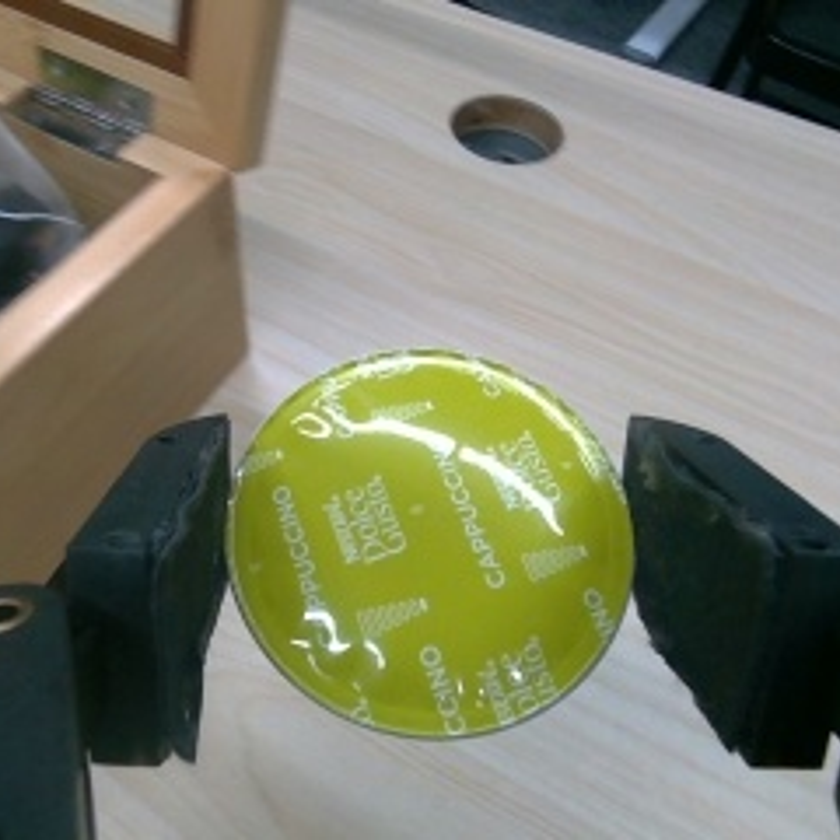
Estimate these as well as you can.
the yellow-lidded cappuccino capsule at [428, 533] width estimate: 4.5 cm.
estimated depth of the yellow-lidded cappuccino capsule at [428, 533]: 8.4 cm.
